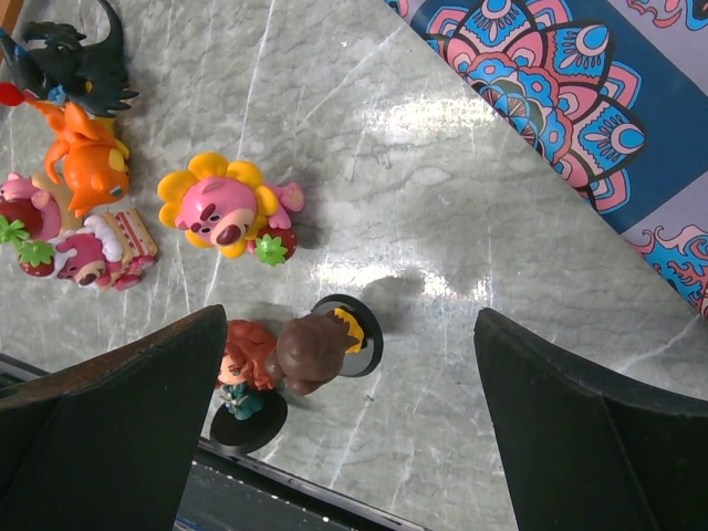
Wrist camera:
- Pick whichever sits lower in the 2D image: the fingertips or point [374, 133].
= the fingertips
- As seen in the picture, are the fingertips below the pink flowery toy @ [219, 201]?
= yes
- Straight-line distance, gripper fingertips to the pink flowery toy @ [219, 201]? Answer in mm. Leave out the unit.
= 90
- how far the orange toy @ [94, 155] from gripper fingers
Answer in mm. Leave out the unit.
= 224
